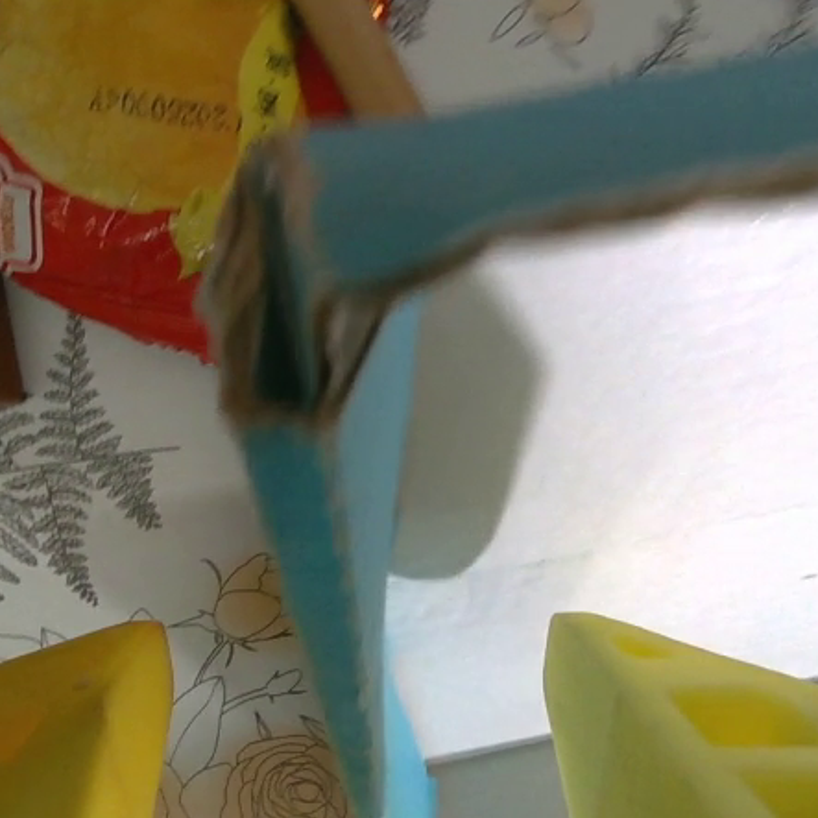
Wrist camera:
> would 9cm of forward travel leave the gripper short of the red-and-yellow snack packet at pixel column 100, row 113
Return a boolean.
false
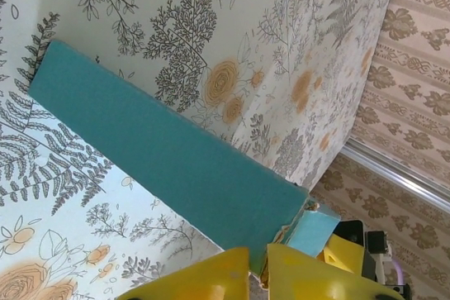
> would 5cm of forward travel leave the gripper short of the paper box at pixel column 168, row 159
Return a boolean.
false
